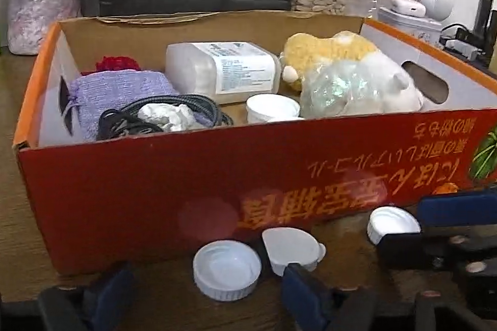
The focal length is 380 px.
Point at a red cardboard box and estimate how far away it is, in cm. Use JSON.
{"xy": [146, 197], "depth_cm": 14.8}
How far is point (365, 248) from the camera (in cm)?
18.9
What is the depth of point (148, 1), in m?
0.443
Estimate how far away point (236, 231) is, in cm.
17.7
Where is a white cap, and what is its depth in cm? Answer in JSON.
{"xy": [226, 267], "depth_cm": 16.6}
